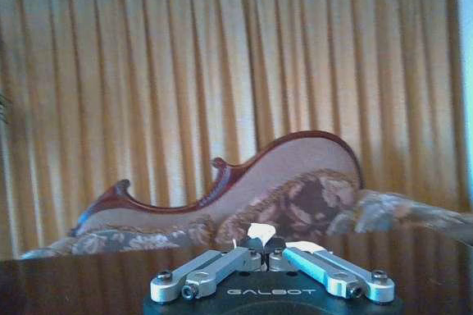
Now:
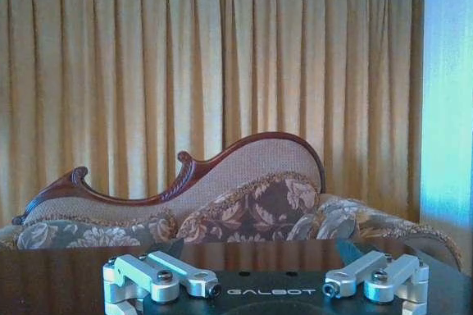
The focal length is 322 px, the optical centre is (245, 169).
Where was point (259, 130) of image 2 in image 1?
[292, 130]
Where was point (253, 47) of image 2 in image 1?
[280, 49]
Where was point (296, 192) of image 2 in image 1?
[332, 189]
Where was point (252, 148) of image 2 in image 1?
[285, 148]
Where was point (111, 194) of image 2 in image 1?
[153, 203]
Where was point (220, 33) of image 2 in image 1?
[245, 38]
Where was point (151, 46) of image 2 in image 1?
[180, 59]
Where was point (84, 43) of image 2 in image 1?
[119, 63]
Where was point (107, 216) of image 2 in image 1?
[150, 225]
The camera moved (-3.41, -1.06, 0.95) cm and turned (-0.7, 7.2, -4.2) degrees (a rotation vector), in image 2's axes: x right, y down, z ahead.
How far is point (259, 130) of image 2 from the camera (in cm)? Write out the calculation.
Match in image 1: (292, 130)
Lens distortion: small
Corrected for the turn = (292, 130) rotated by (0.7, -7.2, 4.2) degrees = (254, 128)
Disparity in x = 254 - 259 = -5 px, too small to triangulate
Depth by eye: about 241.4 cm
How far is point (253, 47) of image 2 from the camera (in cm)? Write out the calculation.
Match in image 1: (280, 49)
Lens distortion: small
Corrected for the turn = (280, 49) rotated by (0.7, -7.2, 4.2) degrees = (248, 47)
Disparity in x = 248 - 253 = -5 px, too small to triangulate
Depth by eye: about 235.5 cm
